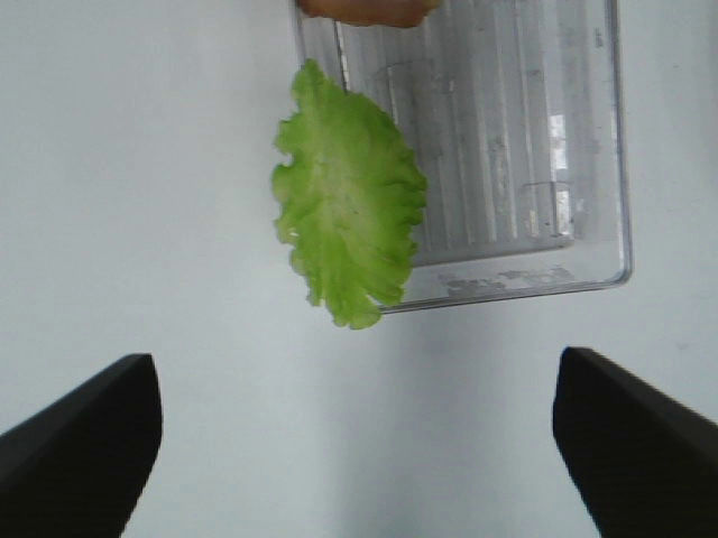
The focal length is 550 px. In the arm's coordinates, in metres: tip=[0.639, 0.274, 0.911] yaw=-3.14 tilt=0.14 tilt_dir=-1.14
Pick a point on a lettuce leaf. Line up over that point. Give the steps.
Lettuce leaf: at (350, 213)
Spot straight below the gripper: (368, 236)
Gap right in the picture ~ -0.008 m
Gap up in the picture ~ 0.012 m
Picture right, in the arm's axes = (cos(yaw), sin(yaw)) = (cos(-3.14), sin(-3.14)) = (-1.000, -0.002)
Picture up, in the arm's axes = (-sin(yaw), cos(yaw)) = (0.002, -1.000)
Move = gap right * picture right + gap up * picture up = -0.008 * (-1.000, -0.002) + 0.012 * (0.002, -1.000) = (0.008, -0.012) m
New position = tip + move = (0.639, 0.274) + (0.008, -0.012) = (0.647, 0.262) m
Distance to move = sqrt(0.008**2 + (-0.012)**2) = 0.014 m
Lined up already (within 0.02 m)? 0.014 < 0.02, so yes
